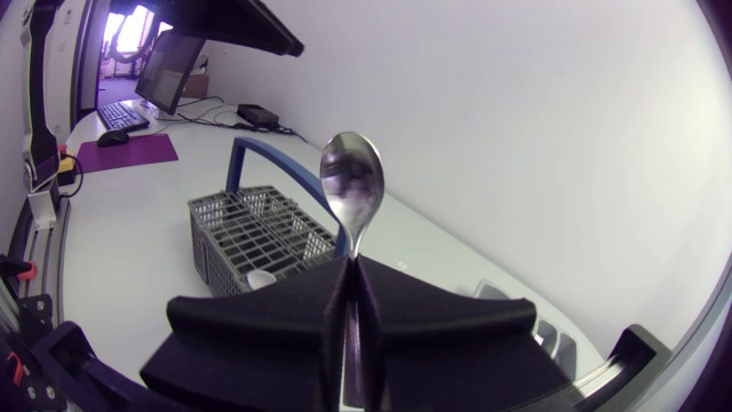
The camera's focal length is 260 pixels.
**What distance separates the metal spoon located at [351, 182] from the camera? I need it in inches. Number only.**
4

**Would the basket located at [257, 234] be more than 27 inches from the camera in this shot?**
no

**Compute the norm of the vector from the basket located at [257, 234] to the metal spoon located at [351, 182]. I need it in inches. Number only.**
9

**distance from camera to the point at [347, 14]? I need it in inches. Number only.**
33

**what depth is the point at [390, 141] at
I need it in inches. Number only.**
33

